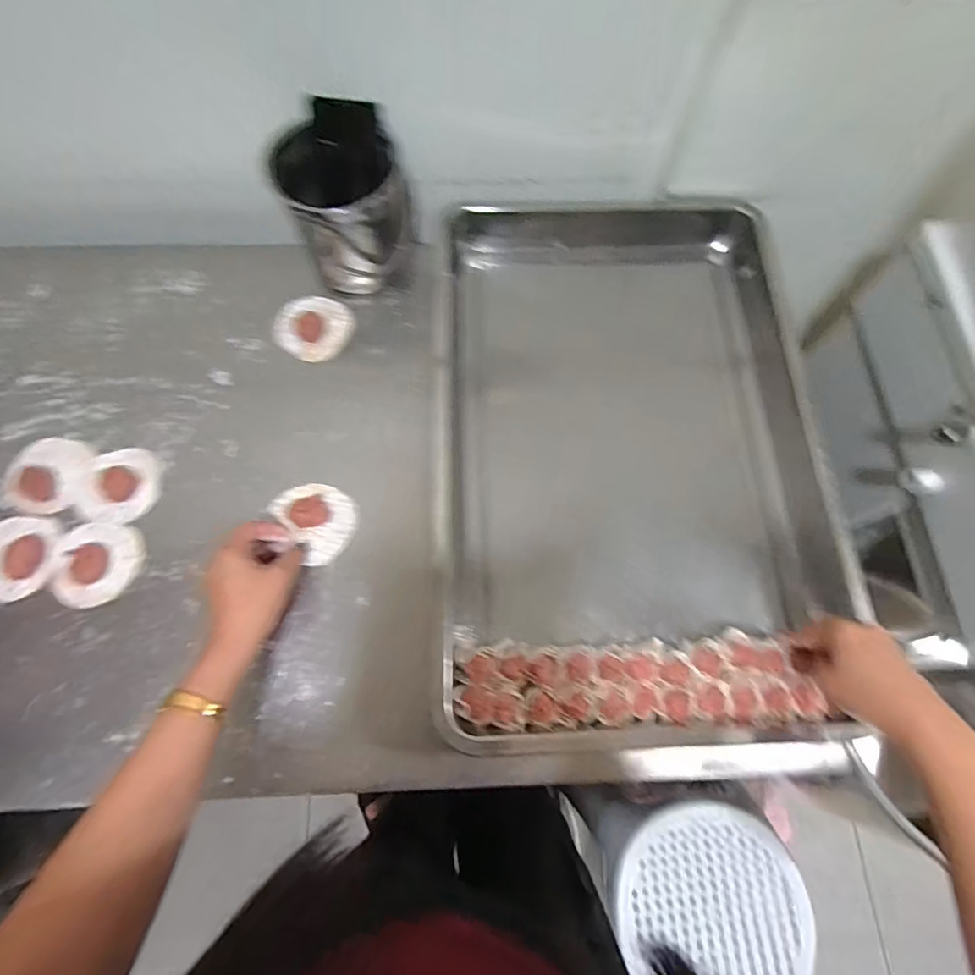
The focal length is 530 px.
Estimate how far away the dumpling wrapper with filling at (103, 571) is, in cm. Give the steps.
Endpoints: (52, 562), (144, 562)
Physical size ≈ 8.8 cm
Apparent size = 144 - 52 = 92 px
Depth = focal length · physical size / apparent size = 530 · 8.8 / 92 = 50.7 cm
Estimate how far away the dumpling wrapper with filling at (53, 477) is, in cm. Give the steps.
Endpoints: (0, 506), (94, 451)
Physical size ≈ 11.4 cm
Apparent size = √((94 - 0)² + (506 - 451)²) = 109 px
Depth = focal length · physical size / apparent size = 530 · 11.4 / 109 = 55.4 cm
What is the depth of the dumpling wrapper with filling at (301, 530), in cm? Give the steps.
Endpoints: (266, 516), (359, 516)
Physical size ≈ 9.3 cm
Apparent size = 359 - 266 = 93 px
Depth = focal length · physical size / apparent size = 530 · 9.3 / 93 = 53.0 cm
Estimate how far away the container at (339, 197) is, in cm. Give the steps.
Endpoints: (310, 98), (397, 272)
Physical size ≈ 21.2 cm
Apparent size = √((397 - 310)² + (272 - 98)²) = 195 px
Depth = focal length · physical size / apparent size = 530 · 21.2 / 195 = 57.6 cm
